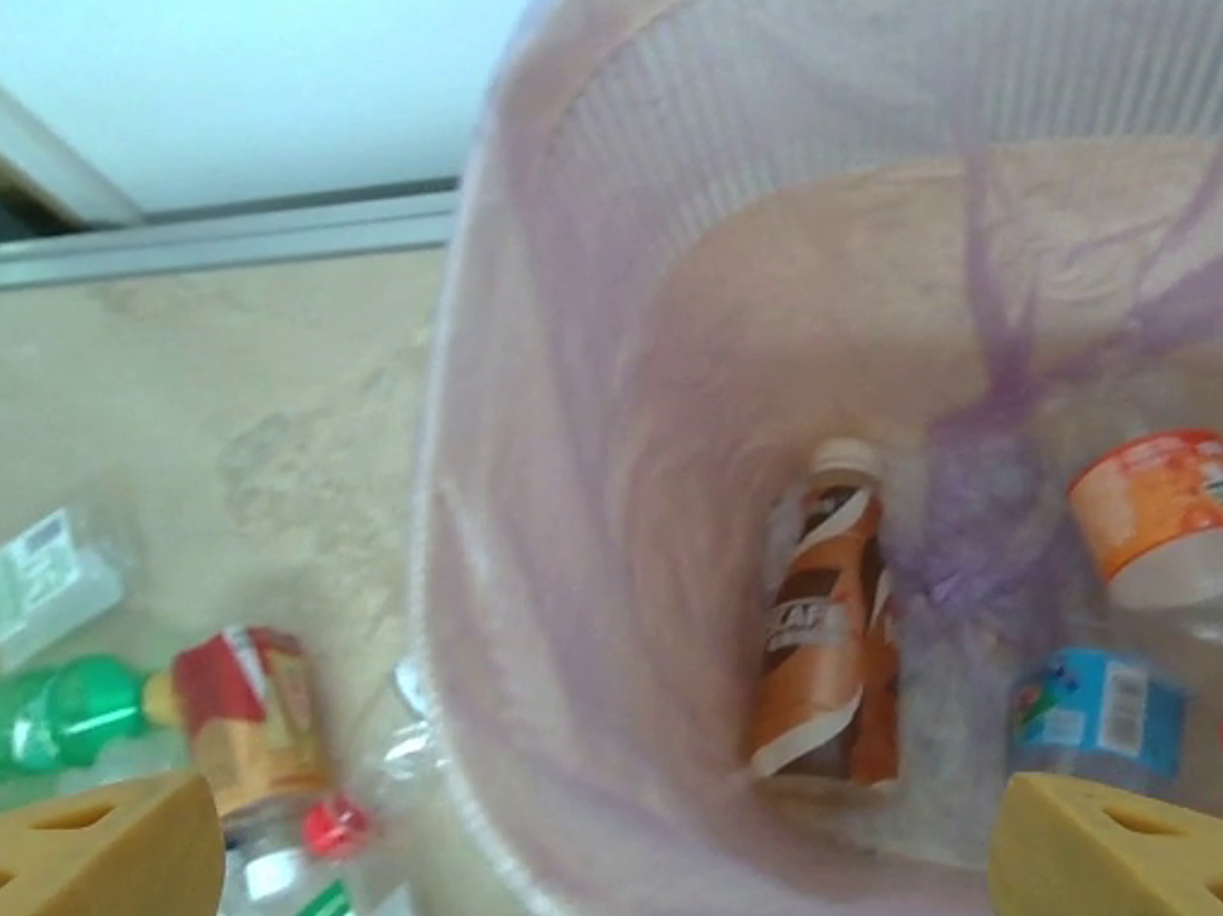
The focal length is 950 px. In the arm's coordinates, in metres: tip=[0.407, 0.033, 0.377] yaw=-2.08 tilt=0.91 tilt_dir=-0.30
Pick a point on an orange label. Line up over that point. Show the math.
Orange label: pixel (1166, 486)
Where the gripper would land: (747, 856)
Error right in the image ~ 0.135 m
Error up in the image ~ 0.123 m
Image right, in the arm's axes = (cos(yaw), sin(yaw)) = (cos(-2.08), sin(-2.08)) = (-0.487, -0.873)
Image up, in the arm's axes = (-sin(yaw), cos(yaw)) = (0.873, -0.487)
Move = error right * image right + error up * image up = 0.135 * (-0.487, -0.873) + 0.123 * (0.873, -0.487) = (0.042, -0.178) m
New position = tip + move = (0.407, 0.033) + (0.042, -0.178) = (0.449, -0.145) m
Length of the move = sqrt(0.042**2 + (-0.178)**2) = 0.183 m
Already lined up (within 0.02 m)? 0.183 >= 0.02, so no
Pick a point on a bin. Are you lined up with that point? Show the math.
Bin: pixel (825, 169)
Where the gripper would land: (747, 856)
Error right in the image ~ 0.032 m
Error up in the image ~ 0.210 m
Image right, in the arm's axes = (cos(yaw), sin(yaw)) = (cos(-2.08), sin(-2.08)) = (-0.487, -0.873)
Image up, in the arm's axes = (-sin(yaw), cos(yaw)) = (0.873, -0.487)
Move = error right * image right + error up * image up = 0.032 * (-0.487, -0.873) + 0.210 * (0.873, -0.487) = (0.168, -0.130) m
New position = tip + move = (0.407, 0.033) + (0.168, -0.130) = (0.575, -0.097) m
Length of the move = sqrt(0.168**2 + (-0.130)**2) = 0.212 m
Lined up (within 0.02 m)? 0.212 >= 0.02, so no
